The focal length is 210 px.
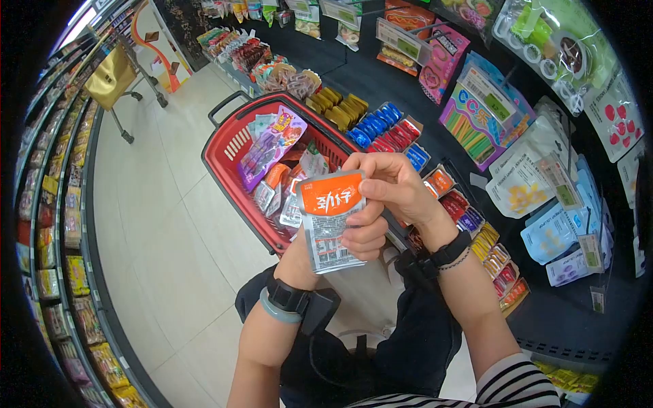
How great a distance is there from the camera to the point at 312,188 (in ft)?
0.65

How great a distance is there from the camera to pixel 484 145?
1.229 ft

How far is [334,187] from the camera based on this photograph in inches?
7.91

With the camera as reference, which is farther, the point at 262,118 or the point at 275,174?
the point at 262,118

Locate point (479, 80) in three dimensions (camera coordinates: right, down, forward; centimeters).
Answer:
(19.2, -16.2, 18.9)

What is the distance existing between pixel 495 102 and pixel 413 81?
2.178 feet

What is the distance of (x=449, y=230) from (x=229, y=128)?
2.058 feet

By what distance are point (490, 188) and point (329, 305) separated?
1.311 ft

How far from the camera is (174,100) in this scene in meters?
1.03

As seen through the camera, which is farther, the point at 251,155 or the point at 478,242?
the point at 251,155

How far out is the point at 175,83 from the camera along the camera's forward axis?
39.80 inches

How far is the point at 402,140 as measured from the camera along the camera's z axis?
58.0 cm

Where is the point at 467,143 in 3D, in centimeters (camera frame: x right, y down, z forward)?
(32.3, -14.7, 41.8)

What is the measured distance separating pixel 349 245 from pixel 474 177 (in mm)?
684

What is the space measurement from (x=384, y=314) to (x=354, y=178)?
2.363ft

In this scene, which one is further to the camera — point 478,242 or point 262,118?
point 262,118

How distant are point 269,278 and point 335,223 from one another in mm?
139

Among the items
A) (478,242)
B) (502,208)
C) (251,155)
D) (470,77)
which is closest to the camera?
(470,77)

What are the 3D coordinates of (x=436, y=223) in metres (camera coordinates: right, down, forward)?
(0.130, 0.025, 0.243)

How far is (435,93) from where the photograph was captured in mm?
451

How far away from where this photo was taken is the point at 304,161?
549mm

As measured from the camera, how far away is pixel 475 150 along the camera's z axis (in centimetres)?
40.9

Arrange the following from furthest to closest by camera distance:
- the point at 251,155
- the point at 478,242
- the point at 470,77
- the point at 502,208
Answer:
1. the point at 251,155
2. the point at 478,242
3. the point at 502,208
4. the point at 470,77
